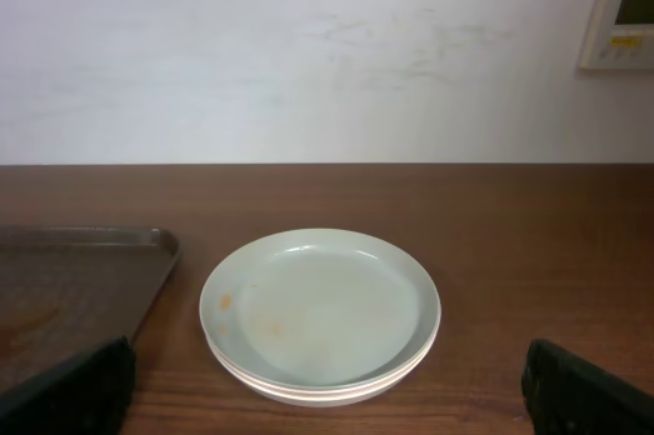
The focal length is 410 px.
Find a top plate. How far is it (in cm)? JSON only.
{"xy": [320, 305], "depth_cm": 34.3}
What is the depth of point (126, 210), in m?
0.504
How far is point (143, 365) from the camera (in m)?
0.298
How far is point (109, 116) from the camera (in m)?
0.597
